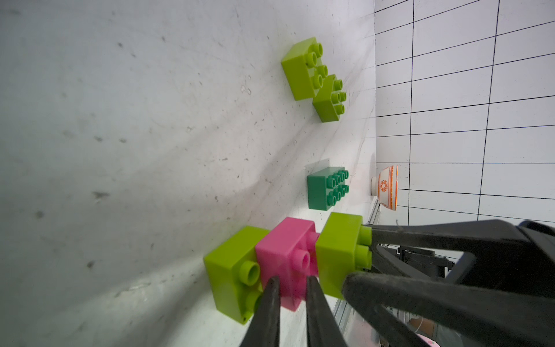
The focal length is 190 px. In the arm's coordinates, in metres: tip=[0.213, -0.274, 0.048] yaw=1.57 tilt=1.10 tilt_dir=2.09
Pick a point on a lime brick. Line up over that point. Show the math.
Lime brick: pixel (344, 256)
Spot straight below the gripper: (284, 284)
Offset right in the picture ≈ 0.015 m
Offset up in the picture ≈ 0.013 m
Picture right, in the arm's axes = (cos(yaw), sin(yaw)) = (cos(1.57), sin(1.57)) = (0.001, 1.000)
Picture up, in the arm's axes = (-sin(yaw), cos(yaw)) = (-1.000, 0.001)
Move = offset right × picture right + offset up × picture up = 0.015 × (0.001, 1.000) + 0.013 × (-1.000, 0.001) = (-0.013, 0.015) m
Target = tip + move = (0.213, -0.274) + (-0.013, 0.015) = (0.200, -0.259) m
Length of the move = √((-0.013)² + 0.015²) = 0.01985 m
Lined up before moving (within 0.02 m)? 0.01985 < 0.02, so yes
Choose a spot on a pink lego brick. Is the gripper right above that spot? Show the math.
Pink lego brick: pixel (286, 251)
Spot straight below the gripper: (284, 284)
Offset right in the picture ≈ -0.004 m
Offset up in the picture ≈ 0.017 m
Picture right, in the arm's axes = (cos(yaw), sin(yaw)) = (cos(1.57), sin(1.57)) = (0.001, 1.000)
Picture up, in the arm's axes = (-sin(yaw), cos(yaw)) = (-1.000, 0.001)
Move = offset right × picture right + offset up × picture up = -0.004 × (0.001, 1.000) + 0.017 × (-1.000, 0.001) = (-0.017, -0.004) m
Target = tip + move = (0.213, -0.274) + (-0.017, -0.004) = (0.196, -0.278) m
Length of the move = √((-0.017)² + (-0.004)²) = 0.017 m
Lined up (within 0.02 m)? 0.017 < 0.02, so yes
